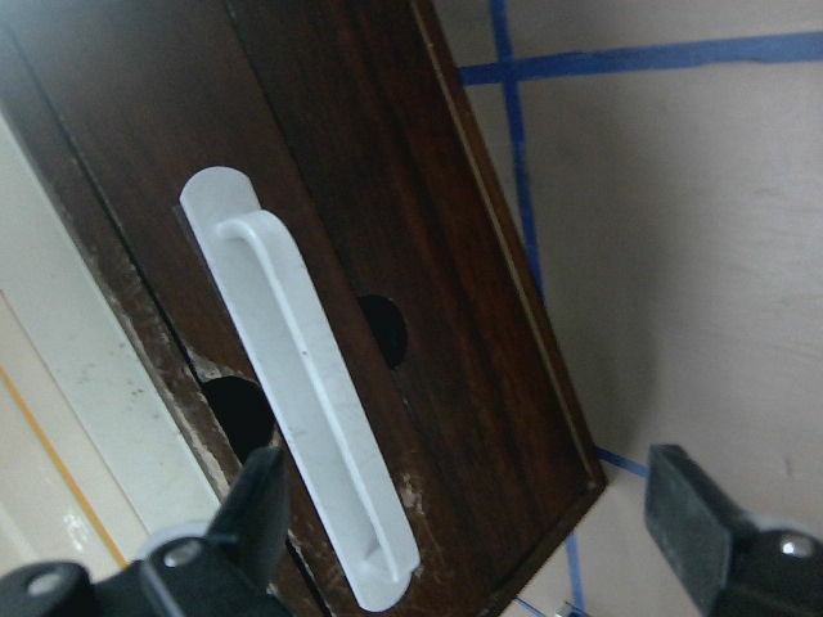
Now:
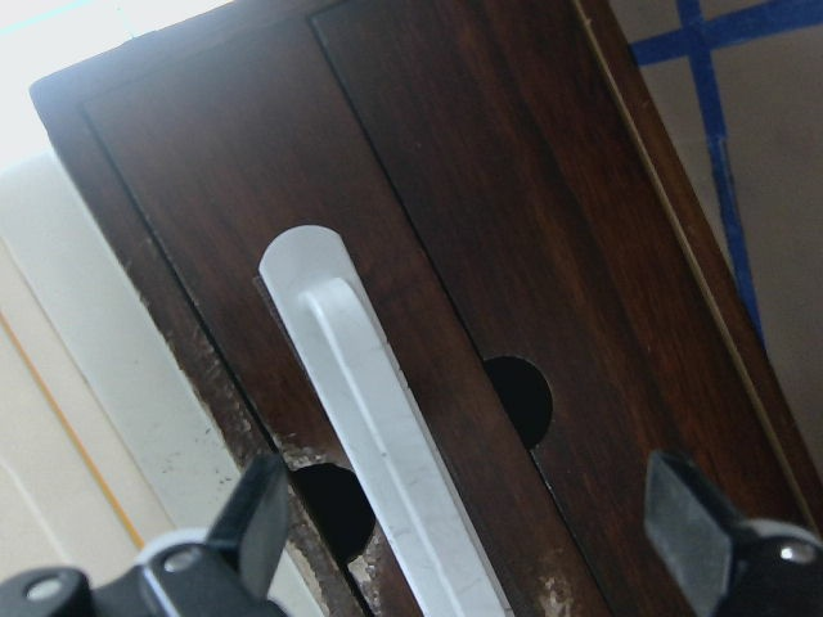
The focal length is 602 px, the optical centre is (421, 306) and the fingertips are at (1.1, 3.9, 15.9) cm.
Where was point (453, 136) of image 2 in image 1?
[335, 114]
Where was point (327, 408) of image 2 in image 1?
[238, 325]
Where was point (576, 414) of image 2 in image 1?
[424, 344]
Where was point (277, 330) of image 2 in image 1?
[193, 255]
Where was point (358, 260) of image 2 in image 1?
[262, 202]
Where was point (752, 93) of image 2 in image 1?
[544, 114]
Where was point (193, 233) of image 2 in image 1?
[117, 159]
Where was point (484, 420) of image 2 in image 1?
[359, 344]
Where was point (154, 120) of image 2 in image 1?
[81, 49]
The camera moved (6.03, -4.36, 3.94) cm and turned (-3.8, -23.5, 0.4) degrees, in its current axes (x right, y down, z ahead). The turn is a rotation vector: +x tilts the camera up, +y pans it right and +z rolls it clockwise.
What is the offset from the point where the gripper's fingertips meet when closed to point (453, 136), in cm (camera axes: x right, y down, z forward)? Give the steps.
Match in image 1: (335, 114)
Lens distortion: small
Corrected for the turn = (335, 114) rotated by (3.8, 23.5, -0.4) degrees = (586, 62)
Shift in x = 586 - 453 = 133 px
Pixels from centre = 586 - 421 = 165 px
Depth = (focal length × move right - pixels from centre × move ahead) / shift = (602 × 6.03 - 165 × 3.94) / 133 = (3630.06 - 650.1) / 133 = 2979.96 / 133 = 22.4 cm
Right of the camera = (x - centre x) × depth / focal length = (453 - 421) × 22.4 / 602 = 1.2 cm
Down from the camera = (y - centre y) × depth / focal length = (136 - 306) × 22.4 / 602 = -6.3 cm
Offset = (right, down, depth) - fingertips = (1.2, -6.3, 22.4) - (1.1, 3.9, 15.9) = (0.1, -10.2, 6.5) cm
Would the fingertips close on that exact spot? no
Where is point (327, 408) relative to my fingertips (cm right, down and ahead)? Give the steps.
Match in image 1: (238, 325)
Lens distortion: small
Corrected for the turn = (238, 325) rotated by (3.8, 23.5, -0.4) degrees = (491, 285)
Shift in x = 491 - 327 = 164 px
Pixels from centre = 491 - 421 = 70 px
Depth = (focal length × move right - pixels from centre × move ahead) / shift = (602 × 6.03 - 70 × 3.94) / 164 = (3630.06 - 275.8) / 164 = 3354.26 / 164 = 20.5 cm
Right of the camera = (x - centre x) × depth / focal length = (327 - 421) × 20.5 / 602 = -3.2 cm
Down from the camera = (y - centre y) × depth / focal length = (408 - 306) × 20.5 / 602 = 3.5 cm
Offset = (right, down, depth) - fingertips = (-3.2, 3.5, 20.5) - (1.1, 3.9, 15.9) = (-4.3, -0.4, 4.6) cm
Would the fingertips close on that exact spot? no
